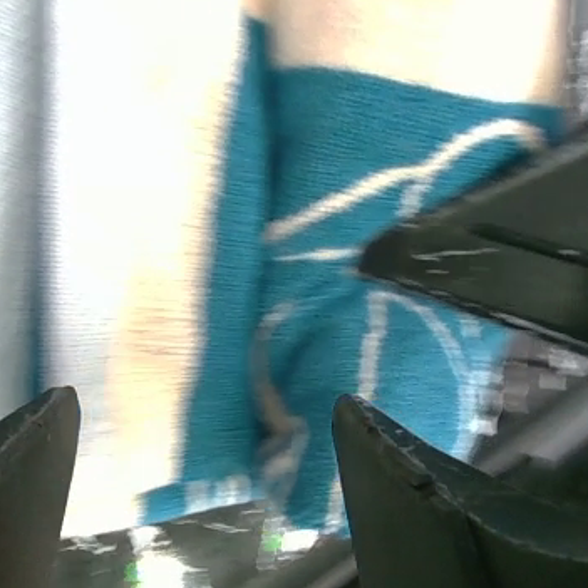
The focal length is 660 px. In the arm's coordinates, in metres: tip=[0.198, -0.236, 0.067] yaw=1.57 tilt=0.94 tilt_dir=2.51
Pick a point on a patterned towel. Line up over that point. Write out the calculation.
Patterned towel: at (280, 86)
Going straight down, the gripper lands at: (112, 376)
Offset right in the image ≈ 0.043 m
Offset up in the image ≈ 0.080 m
Image right, in the arm's axes = (cos(yaw), sin(yaw)) = (cos(1.57), sin(1.57)) = (0.001, 1.000)
Image up, in the arm's axes = (-sin(yaw), cos(yaw)) = (-1.000, 0.001)
Move = offset right · image right + offset up · image up = 0.043 · (0.001, 1.000) + 0.080 · (-1.000, 0.001) = (-0.080, 0.043) m
Target = tip + move = (0.198, -0.236) + (-0.080, 0.043) = (0.118, -0.193) m
Distance to move = √((-0.080)² + 0.043²) = 0.091 m
Lined up to begin with (within 0.02 m)? 0.091 ≥ 0.02, so no
